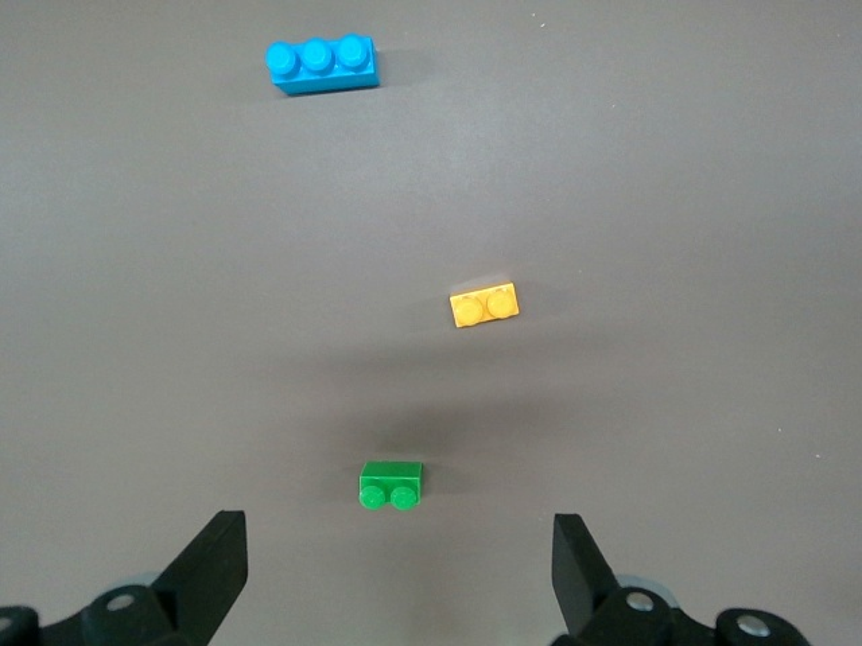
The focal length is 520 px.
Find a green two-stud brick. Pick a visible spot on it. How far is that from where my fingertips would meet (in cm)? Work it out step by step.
Where the fingertips would meet: pixel (402, 526), depth: about 16.4 cm
Green two-stud brick: pixel (392, 486), depth: about 53.5 cm
Ahead = object depth - fingertip depth = 53.5 - 16.4 = 37.1 cm
Right of the fingertips: about -3.3 cm
Down from the fingertips: about 10.0 cm
Total distance = sqrt(ahead^2 + right^2 + down^2) = sqrt(37.1^2 + (-3.3)^2 + 10.0^2) = 38.6 cm
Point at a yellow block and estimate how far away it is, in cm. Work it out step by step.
Position in the image: (484, 306)
Edge pixels: (453, 312), (516, 297)
Size in the image = sqrt((516 - 453)^2 + (312 - 297)^2) = 65 px
True size: about 6.1 cm
Distance from the camera = focal length * true size / size in the image = 520 * 6.1 / 65 = 48.8 cm
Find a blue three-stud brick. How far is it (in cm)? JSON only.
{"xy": [323, 65], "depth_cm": 45.5}
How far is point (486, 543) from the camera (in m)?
0.59
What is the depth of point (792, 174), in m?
0.51
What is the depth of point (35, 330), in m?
0.55
